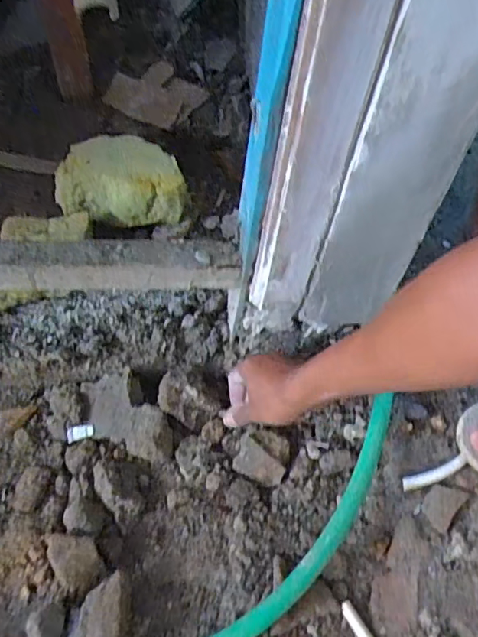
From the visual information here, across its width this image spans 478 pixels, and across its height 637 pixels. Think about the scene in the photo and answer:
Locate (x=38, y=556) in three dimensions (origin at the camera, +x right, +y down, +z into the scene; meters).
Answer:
(-0.189, 0.224, 0.485)

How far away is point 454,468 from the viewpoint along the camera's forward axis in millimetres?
522

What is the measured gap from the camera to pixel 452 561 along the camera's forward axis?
1.605ft

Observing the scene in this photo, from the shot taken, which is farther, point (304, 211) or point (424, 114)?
point (304, 211)

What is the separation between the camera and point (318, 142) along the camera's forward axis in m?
0.358

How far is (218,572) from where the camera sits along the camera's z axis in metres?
0.486

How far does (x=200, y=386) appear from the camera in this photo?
1.822ft

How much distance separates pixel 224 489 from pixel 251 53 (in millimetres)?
738

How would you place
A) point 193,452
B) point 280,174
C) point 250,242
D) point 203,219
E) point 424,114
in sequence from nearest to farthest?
1. point 424,114
2. point 280,174
3. point 250,242
4. point 193,452
5. point 203,219

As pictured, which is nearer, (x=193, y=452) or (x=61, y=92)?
(x=193, y=452)

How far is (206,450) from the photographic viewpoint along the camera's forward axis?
1.777ft

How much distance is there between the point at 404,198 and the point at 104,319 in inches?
13.96

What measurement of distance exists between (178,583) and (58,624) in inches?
4.23

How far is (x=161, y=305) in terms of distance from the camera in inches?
23.58

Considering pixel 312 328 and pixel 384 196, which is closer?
pixel 384 196

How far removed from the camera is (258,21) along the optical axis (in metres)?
0.806

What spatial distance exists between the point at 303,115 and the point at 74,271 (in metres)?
0.250

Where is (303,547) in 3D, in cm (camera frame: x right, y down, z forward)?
(6.3, 22.4, 50.3)

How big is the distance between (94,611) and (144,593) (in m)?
0.050

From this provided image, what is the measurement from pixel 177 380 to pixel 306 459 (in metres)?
0.159

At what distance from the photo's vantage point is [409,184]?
39.4cm

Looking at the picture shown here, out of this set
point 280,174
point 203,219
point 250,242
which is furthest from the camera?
point 203,219

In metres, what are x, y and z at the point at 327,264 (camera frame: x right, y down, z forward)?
(0.081, -0.049, 0.465)
